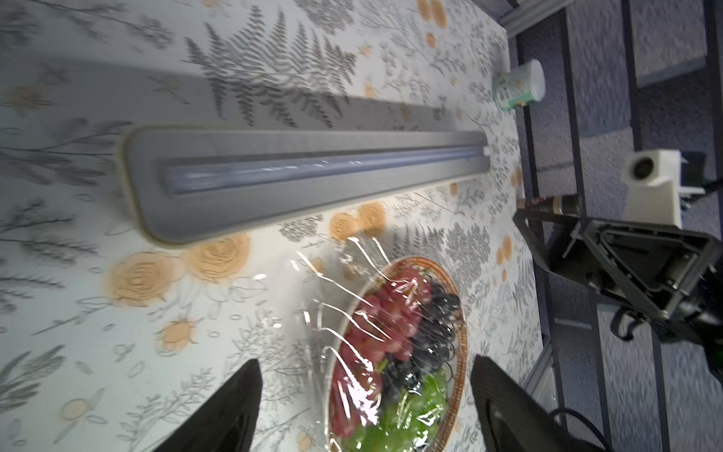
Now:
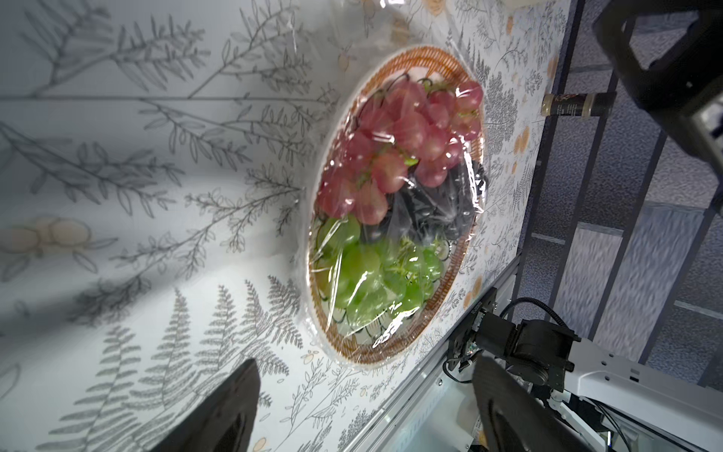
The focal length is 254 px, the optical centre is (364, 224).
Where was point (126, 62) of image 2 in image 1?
[170, 414]
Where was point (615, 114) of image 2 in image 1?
[591, 202]
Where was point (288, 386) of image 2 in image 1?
out of view
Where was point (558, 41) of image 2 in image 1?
[515, 157]
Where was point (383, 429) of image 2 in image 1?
out of view
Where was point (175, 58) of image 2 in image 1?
[197, 393]
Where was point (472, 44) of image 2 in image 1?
[419, 227]
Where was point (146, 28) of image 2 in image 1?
[181, 388]
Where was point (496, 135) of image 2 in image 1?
[470, 266]
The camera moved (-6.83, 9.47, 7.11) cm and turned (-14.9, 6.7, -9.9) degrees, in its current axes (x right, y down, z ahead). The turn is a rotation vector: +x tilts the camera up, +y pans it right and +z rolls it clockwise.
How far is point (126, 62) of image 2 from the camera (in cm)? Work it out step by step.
In image 1: (170, 414)
Lens distortion: small, but non-square pixels can throw off triangulation
Depth ≈ 8.6 cm
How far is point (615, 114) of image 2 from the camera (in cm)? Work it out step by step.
In image 1: (591, 202)
Lens distortion: small
With the camera's turn undone = (591, 202) rotated by (14.9, -6.7, 9.9) degrees = (555, 174)
Parallax in x = 555 − 615 = -60 px
Pixels from centre = 555 − 364 = 191 px
Depth = (focal length × move right − pixels from centre × move ahead) / parallax = (254 × (-6.83) − 191 × 7.11) / (-60) = (-1734.82 − 1358.01) / (-60) = -3092.83 / (-60) = 51.5 cm
